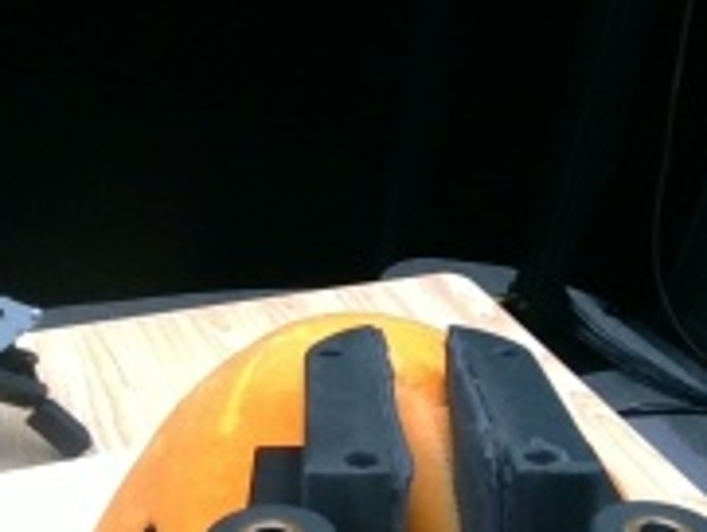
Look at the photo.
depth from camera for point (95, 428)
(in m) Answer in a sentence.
In this image, the depth of point (95, 428) is roughly 0.558 m.
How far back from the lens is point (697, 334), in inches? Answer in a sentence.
Looking through the camera, point (697, 334) is about 70.7 in away.
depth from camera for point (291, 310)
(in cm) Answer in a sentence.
Point (291, 310) sits 71.2 cm from the camera.
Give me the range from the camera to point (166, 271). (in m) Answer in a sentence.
Point (166, 271) lies at roughly 1.531 m from the camera.
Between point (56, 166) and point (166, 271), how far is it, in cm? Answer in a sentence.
distance from point (166, 271) to point (56, 166) is roughly 28.0 cm
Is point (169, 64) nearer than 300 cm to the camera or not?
Yep.
